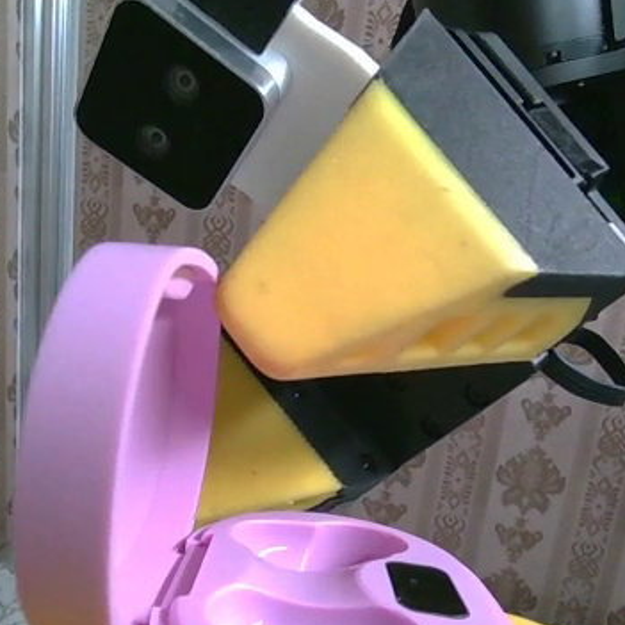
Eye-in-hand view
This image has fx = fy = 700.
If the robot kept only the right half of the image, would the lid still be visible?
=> No.
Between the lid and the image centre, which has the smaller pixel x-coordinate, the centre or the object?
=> The object.
